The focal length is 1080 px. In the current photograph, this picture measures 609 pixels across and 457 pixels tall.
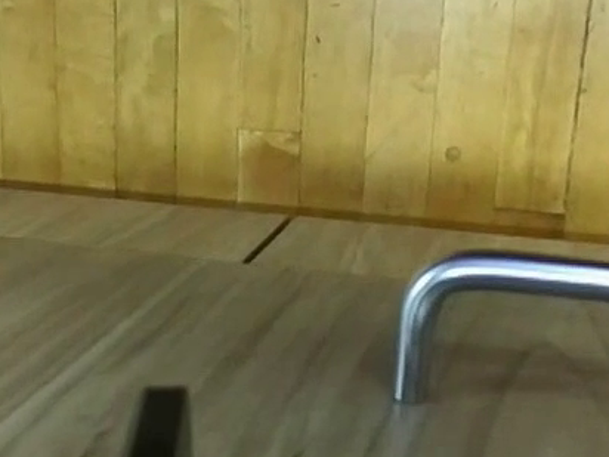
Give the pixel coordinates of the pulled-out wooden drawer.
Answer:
(212, 435)

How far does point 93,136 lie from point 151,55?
0.313ft

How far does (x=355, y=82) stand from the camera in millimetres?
929

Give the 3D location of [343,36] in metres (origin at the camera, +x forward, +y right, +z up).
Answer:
(0.924, 0.032, 0.161)

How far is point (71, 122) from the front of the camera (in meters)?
1.000

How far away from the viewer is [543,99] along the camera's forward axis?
0.898 m

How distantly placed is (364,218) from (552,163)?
166mm

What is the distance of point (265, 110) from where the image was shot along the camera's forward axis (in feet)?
3.132

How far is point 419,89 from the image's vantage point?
3.017 ft

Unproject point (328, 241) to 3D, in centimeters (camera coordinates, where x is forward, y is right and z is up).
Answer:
(82.9, 1.8, -1.1)

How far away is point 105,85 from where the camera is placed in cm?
98.3

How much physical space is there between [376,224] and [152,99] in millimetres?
240

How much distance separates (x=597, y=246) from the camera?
0.851 meters

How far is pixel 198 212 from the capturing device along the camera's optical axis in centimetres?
86.8
